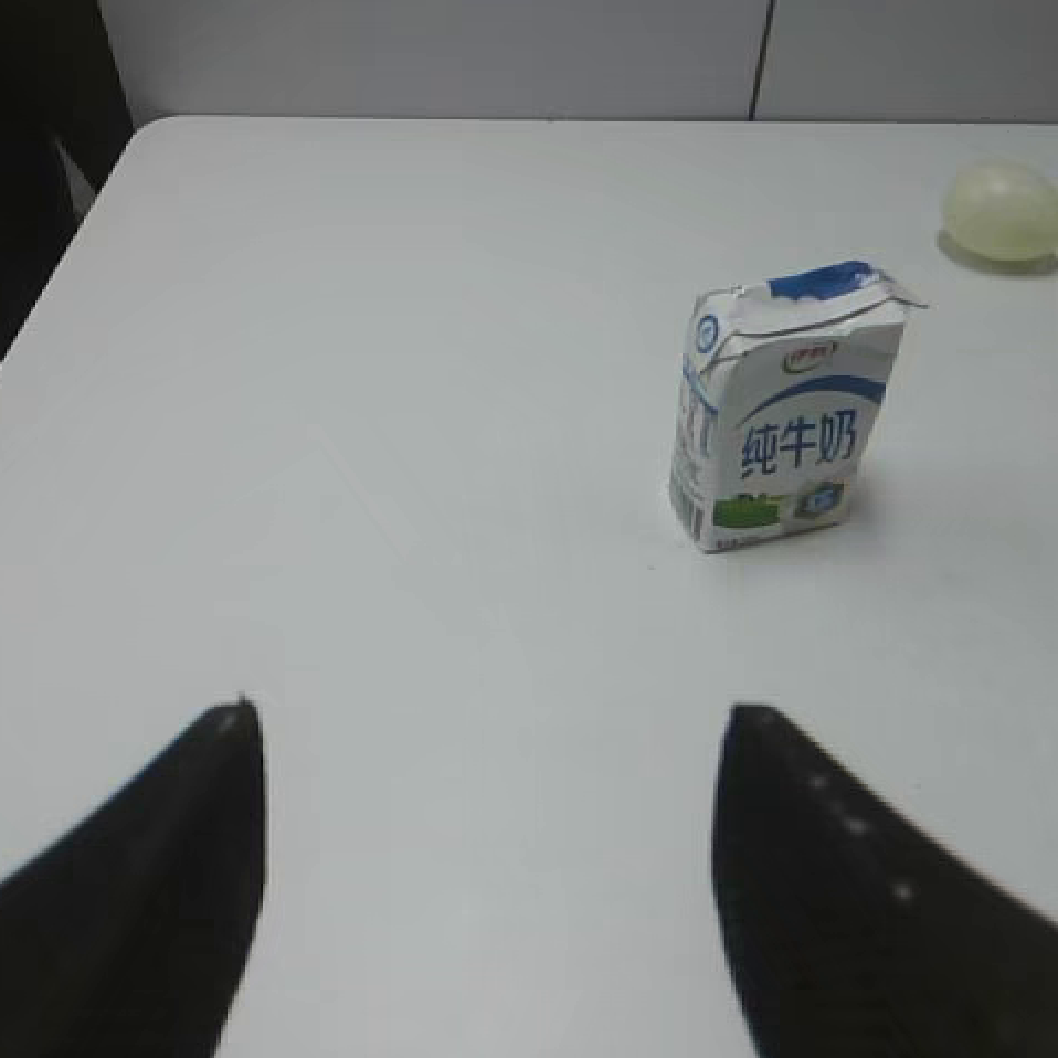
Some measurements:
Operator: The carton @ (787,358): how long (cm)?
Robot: ~11.8cm.
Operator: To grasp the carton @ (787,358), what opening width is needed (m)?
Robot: ~0.078m.
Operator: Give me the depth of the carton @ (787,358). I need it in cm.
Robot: ~38.3cm.
